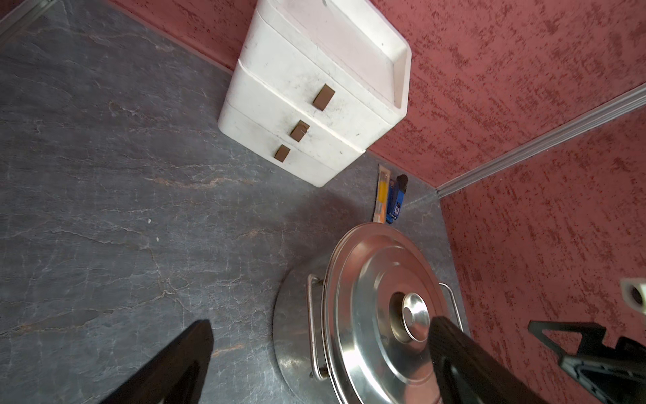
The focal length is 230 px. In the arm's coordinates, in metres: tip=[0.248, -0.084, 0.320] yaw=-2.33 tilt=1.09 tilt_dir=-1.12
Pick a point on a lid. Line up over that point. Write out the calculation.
Lid: at (382, 293)
Spot straight below the gripper: (196, 333)
Error right in the picture ~ 0.184 m
Error up in the picture ~ 0.041 m
Picture right, in the arm's axes = (cos(yaw), sin(yaw)) = (cos(-2.33), sin(-2.33)) = (-0.688, -0.725)
Picture up, in the arm's axes = (-sin(yaw), cos(yaw)) = (0.725, -0.688)
Move = error right * picture right + error up * picture up = 0.184 * (-0.688, -0.725) + 0.041 * (0.725, -0.688) = (-0.097, -0.162) m
Goal = tip + move = (0.248, -0.084) + (-0.097, -0.162) = (0.151, -0.246) m
Distance to move = sqrt((-0.097)**2 + (-0.162)**2) = 0.189 m
Lined up before moving (within 0.02 m)? 0.189 >= 0.02, so no
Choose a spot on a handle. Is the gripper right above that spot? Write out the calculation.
Handle: at (319, 372)
Spot straight below the gripper: (196, 333)
Error right in the picture ~ 0.115 m
Error up in the picture ~ -0.037 m
Picture right, in the arm's axes = (cos(yaw), sin(yaw)) = (cos(-2.33), sin(-2.33)) = (-0.688, -0.725)
Picture up, in the arm's axes = (-sin(yaw), cos(yaw)) = (0.725, -0.688)
Move = error right * picture right + error up * picture up = 0.115 * (-0.688, -0.725) + (-0.037) * (0.725, -0.688) = (-0.106, -0.058) m
Goal = tip + move = (0.248, -0.084) + (-0.106, -0.058) = (0.142, -0.142) m
Distance to move = sqrt((-0.106)**2 + (-0.058)**2) = 0.121 m
Lined up (within 0.02 m)? 0.121 >= 0.02, so no
